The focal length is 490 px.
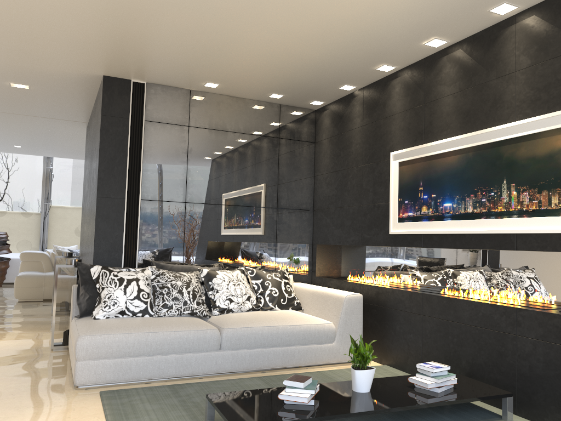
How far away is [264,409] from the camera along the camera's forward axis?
2836mm

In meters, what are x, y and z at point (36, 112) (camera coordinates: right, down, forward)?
(-3.44, -1.38, 6.84)

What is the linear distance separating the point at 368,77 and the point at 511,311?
8.92 ft

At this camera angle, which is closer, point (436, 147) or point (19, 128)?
point (436, 147)

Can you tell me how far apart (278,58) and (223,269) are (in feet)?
8.08

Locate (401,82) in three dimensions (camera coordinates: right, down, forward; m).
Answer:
(1.18, -1.25, 4.75)

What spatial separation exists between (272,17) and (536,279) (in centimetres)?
286

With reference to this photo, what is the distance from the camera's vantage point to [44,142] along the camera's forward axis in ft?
29.8

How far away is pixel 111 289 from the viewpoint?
4.38 metres

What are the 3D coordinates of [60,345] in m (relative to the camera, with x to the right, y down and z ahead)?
(-2.26, 1.38, 5.00)

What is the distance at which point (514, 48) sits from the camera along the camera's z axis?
3.58 meters

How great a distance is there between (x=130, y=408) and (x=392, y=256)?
312cm

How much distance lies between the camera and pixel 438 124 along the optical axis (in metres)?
4.26

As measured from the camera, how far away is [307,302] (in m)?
5.34

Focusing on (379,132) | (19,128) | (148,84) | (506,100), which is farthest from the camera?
(19,128)

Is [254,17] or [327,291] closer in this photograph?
[254,17]

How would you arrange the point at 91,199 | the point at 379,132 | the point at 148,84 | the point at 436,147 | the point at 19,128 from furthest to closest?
1. the point at 19,128
2. the point at 91,199
3. the point at 148,84
4. the point at 379,132
5. the point at 436,147

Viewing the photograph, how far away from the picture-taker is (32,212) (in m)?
11.8

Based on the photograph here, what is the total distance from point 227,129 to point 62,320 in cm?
276

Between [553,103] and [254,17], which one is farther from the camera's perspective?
[254,17]

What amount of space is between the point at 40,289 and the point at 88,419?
6220mm

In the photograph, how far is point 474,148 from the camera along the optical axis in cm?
386

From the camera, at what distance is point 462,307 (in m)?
3.89
